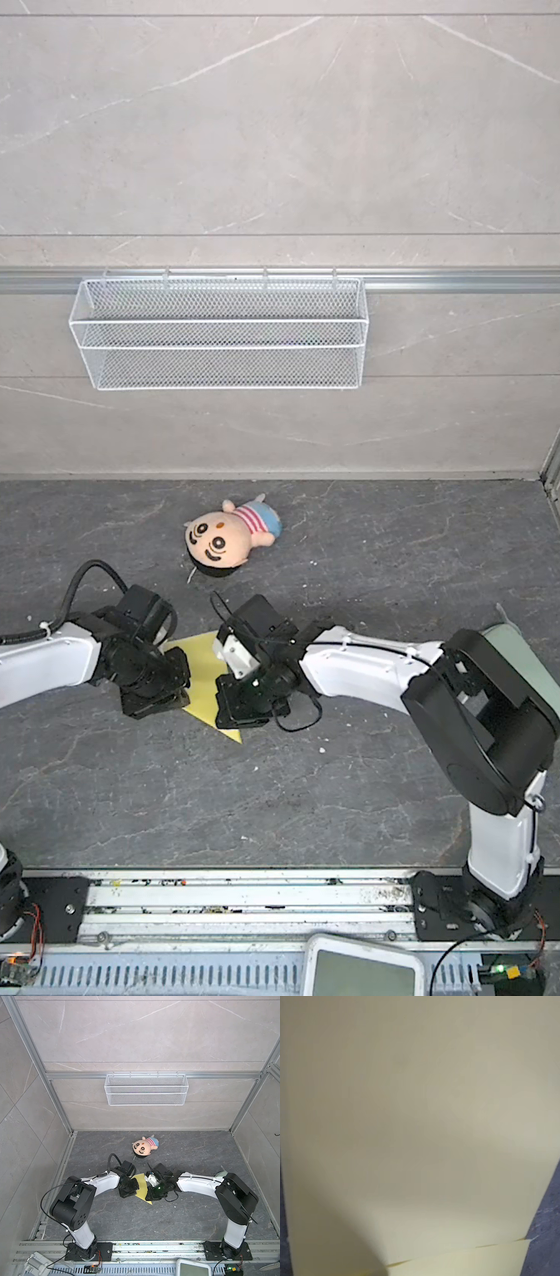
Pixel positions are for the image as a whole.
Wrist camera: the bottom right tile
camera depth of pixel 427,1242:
9.4 centimetres.
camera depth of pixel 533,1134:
10.1 centimetres.
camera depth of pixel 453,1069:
7.3 centimetres.
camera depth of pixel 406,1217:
8.5 centimetres.
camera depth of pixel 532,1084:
9.0 centimetres.
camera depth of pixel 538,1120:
9.9 centimetres.
